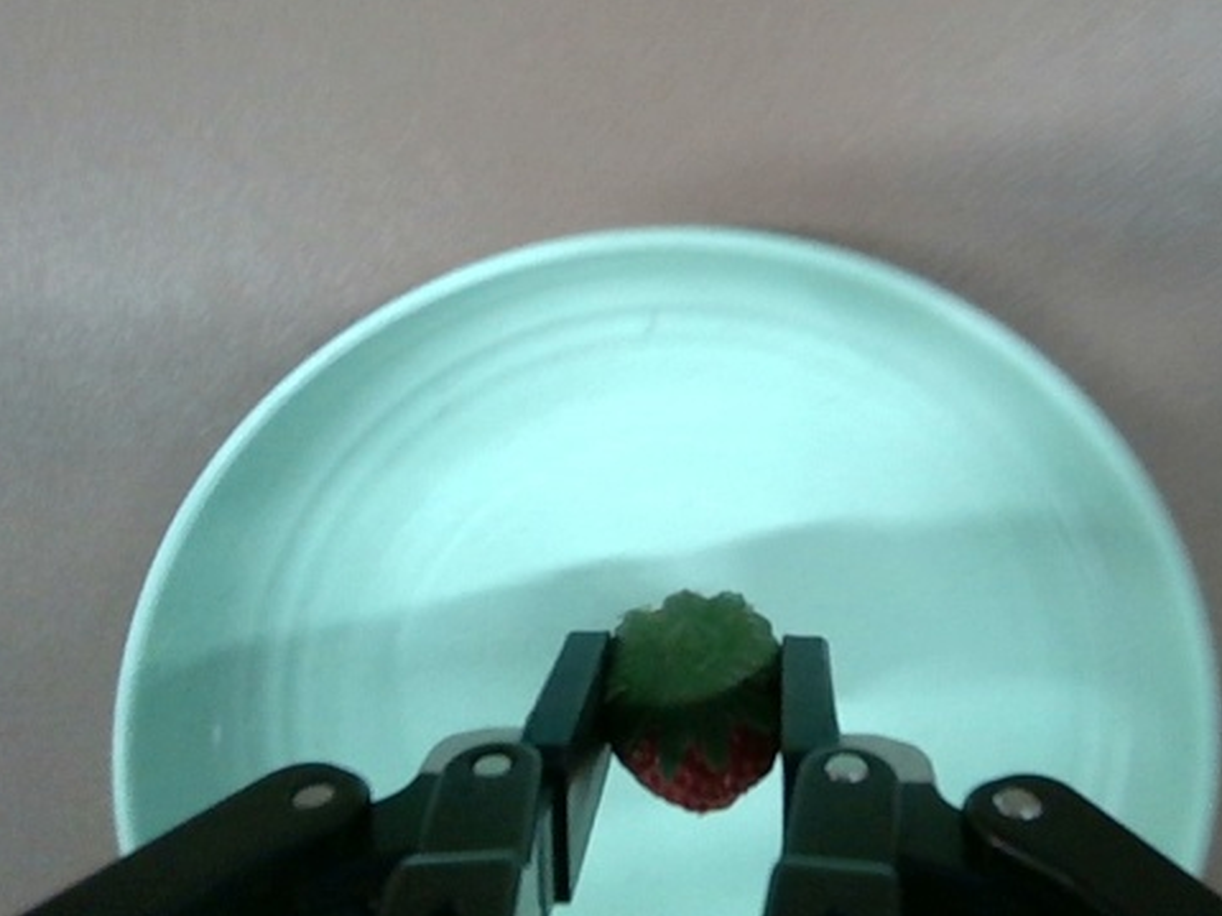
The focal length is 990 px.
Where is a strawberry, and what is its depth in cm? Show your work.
Position in the image: (692, 690)
Edge pixels: (691, 593), (691, 810)
Apparent span = 810 − 593 = 217 px
Physical span ≈ 3.3 cm
Depth = focal length × physical span ÷ apparent span = 990 × 3.3 ÷ 217 = 15.1 cm
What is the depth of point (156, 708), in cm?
17.4
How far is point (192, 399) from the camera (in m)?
0.192
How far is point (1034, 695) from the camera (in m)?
0.199
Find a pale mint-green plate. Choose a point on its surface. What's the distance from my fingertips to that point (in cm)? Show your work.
Where the fingertips would meet: at (693, 729), depth ≈ 16.4 cm
Pale mint-green plate: at (585, 427), depth ≈ 19.1 cm
Ahead = object depth − fingertip depth = 19.1 − 16.4 = 2.7 cm
Right of the fingertips ≈ -2.2 cm
Down from the fingertips ≈ -4.8 cm
Straight-line distance = √(ahead² + right² + down²) = √(2.7² + (-2.2)² + (-4.8)²) = 5.9 cm
